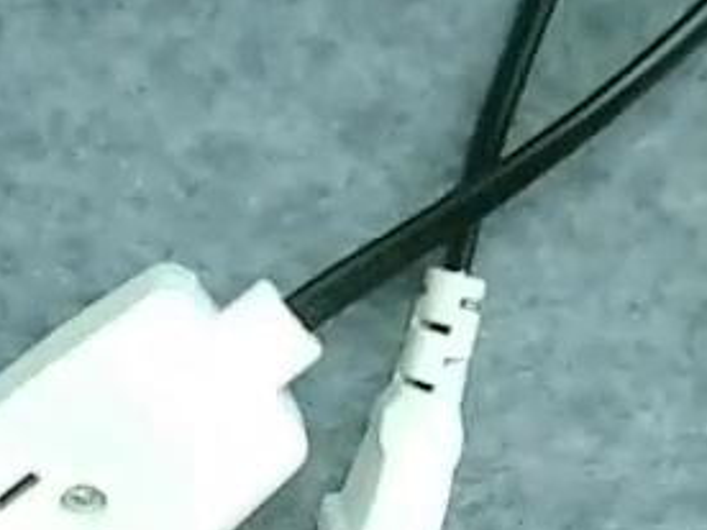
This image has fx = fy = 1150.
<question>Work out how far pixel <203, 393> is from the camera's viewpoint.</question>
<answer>0.134 m</answer>
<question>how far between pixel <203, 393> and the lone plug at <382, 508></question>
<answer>0.028 m</answer>
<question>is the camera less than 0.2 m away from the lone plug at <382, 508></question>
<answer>yep</answer>
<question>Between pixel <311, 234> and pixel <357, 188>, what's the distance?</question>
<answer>0.008 m</answer>
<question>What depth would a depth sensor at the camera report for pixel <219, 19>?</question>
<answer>0.143 m</answer>
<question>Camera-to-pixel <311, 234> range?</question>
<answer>0.151 m</answer>
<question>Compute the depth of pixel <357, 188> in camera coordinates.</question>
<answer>0.150 m</answer>
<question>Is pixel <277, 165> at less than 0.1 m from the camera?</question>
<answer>nope</answer>
